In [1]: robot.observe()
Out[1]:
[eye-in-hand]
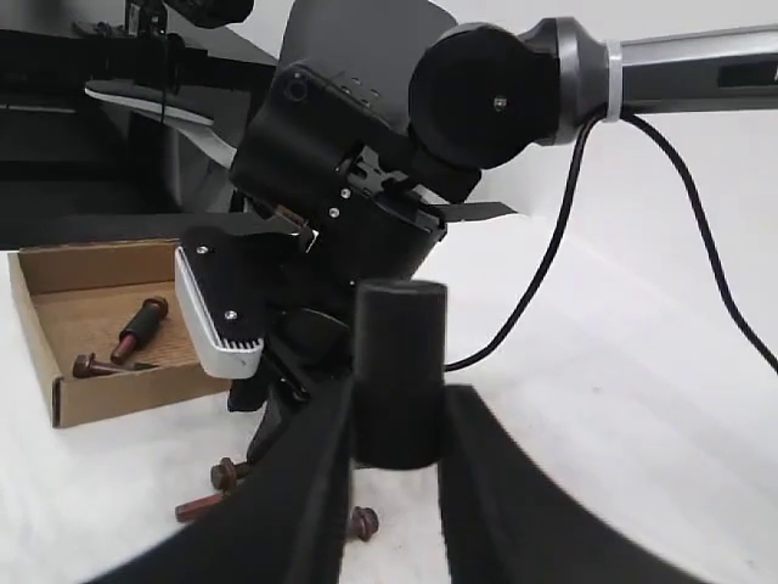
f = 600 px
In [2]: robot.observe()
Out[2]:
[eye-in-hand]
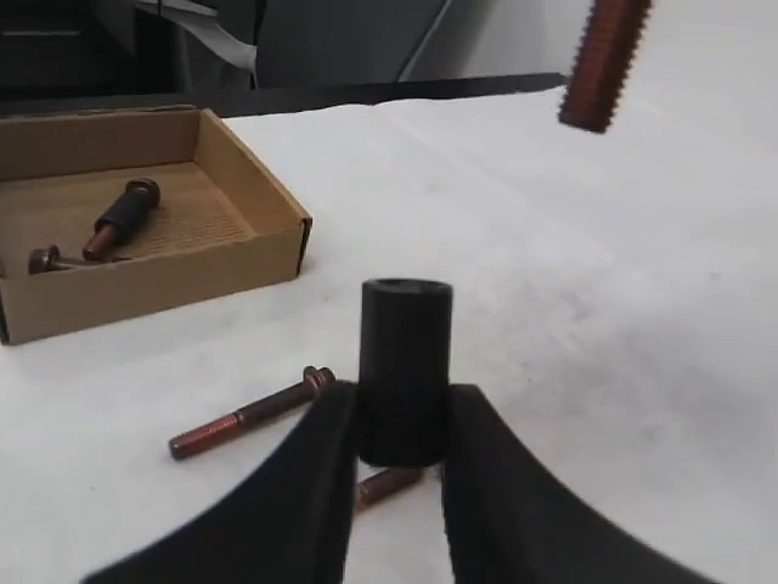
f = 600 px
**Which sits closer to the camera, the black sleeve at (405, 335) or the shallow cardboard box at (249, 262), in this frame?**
the black sleeve

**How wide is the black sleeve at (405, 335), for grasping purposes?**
17 mm

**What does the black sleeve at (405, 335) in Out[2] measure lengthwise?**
35 mm

